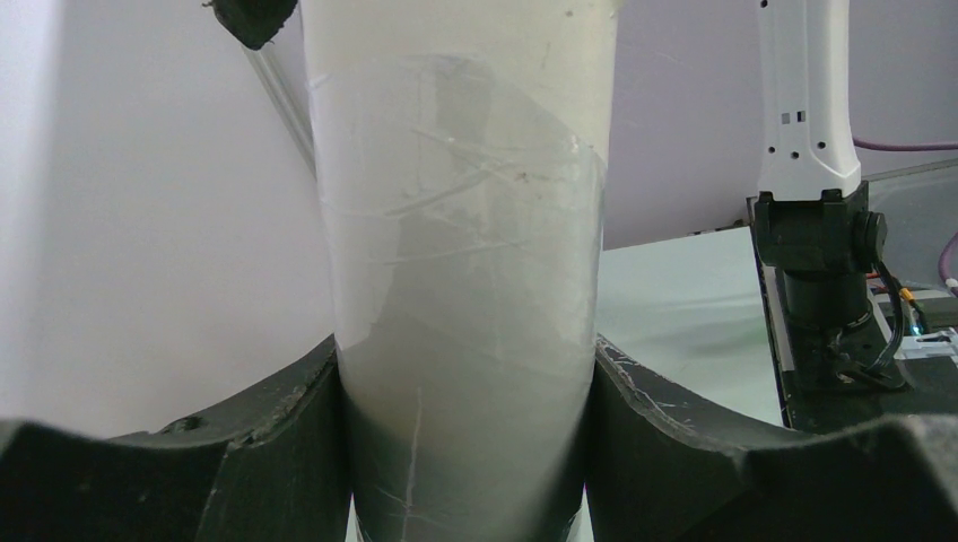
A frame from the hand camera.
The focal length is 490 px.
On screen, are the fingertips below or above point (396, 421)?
above
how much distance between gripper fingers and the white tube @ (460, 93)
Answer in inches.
roughly 3 in
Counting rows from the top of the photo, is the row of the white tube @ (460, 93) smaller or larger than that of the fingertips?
smaller
